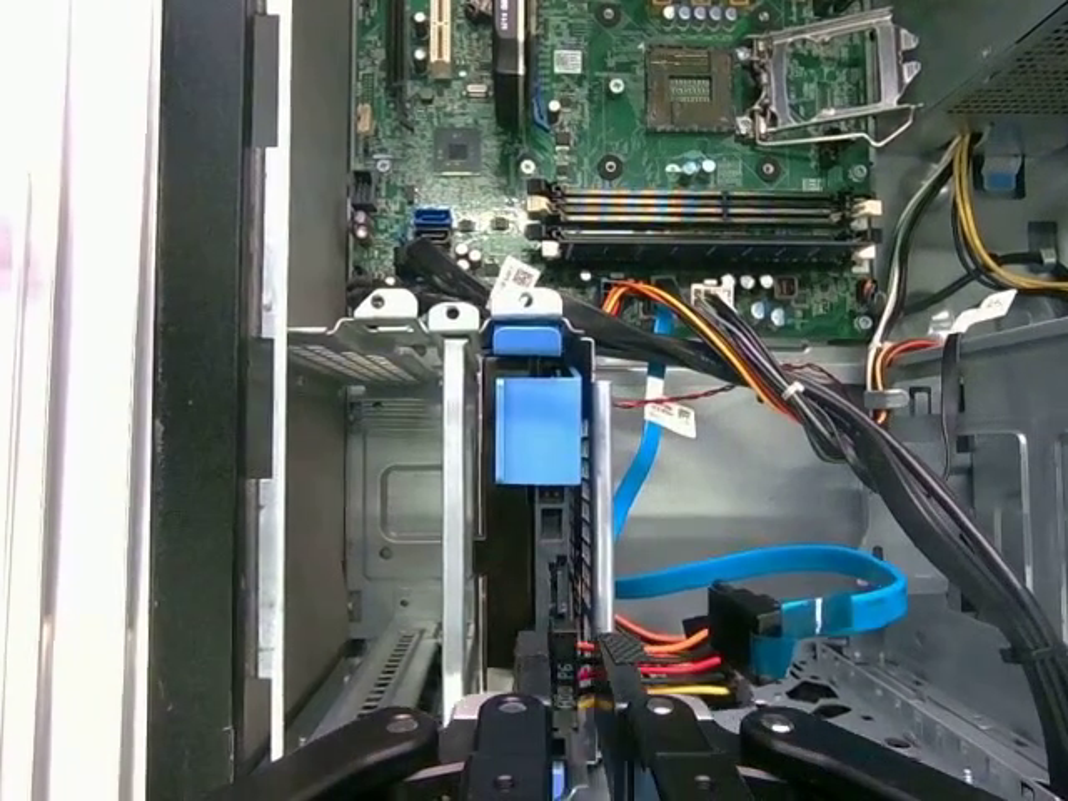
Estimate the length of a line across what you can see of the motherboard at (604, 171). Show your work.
True size ≈ 24.0 cm
Edge pixels: (352, 171), (870, 171)
Size in the image = 870 - 352 = 518 px
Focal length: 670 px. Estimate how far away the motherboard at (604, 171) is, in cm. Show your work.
Depth = focal length × true size / size in the image = 670 × 24.0 / 518 = 31.0 cm
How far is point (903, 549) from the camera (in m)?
0.260
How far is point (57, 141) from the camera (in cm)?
32.1
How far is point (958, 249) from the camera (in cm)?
28.8
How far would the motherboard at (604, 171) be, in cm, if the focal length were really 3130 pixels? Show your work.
Depth = focal length × true size / size in the image = 3130 × 24.0 / 518 = 145.0 cm
